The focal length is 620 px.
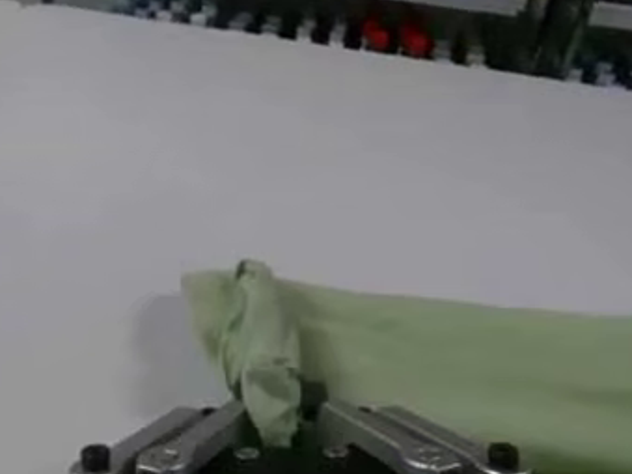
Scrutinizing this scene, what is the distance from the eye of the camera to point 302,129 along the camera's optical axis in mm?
435

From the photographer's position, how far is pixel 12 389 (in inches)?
8.78

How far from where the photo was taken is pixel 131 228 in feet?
1.035

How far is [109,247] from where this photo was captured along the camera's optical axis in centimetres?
30.1

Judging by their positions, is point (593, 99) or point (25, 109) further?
point (593, 99)

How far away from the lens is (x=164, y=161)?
1.229 feet

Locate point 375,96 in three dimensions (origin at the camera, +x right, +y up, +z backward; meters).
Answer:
(0.046, 0.112, -0.500)

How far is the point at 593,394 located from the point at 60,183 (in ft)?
0.936

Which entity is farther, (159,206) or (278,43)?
(278,43)

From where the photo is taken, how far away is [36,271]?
0.278m

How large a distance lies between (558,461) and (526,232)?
0.487ft

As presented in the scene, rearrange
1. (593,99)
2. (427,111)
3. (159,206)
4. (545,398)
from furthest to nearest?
(593,99) > (427,111) > (159,206) > (545,398)

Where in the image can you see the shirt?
(263, 366)

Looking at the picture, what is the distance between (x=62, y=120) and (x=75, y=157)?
54 millimetres

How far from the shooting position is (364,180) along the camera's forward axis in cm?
39.2

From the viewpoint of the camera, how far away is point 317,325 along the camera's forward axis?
0.268m

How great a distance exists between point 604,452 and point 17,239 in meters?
0.272

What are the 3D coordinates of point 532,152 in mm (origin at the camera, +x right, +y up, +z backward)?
(150, 60, -455)
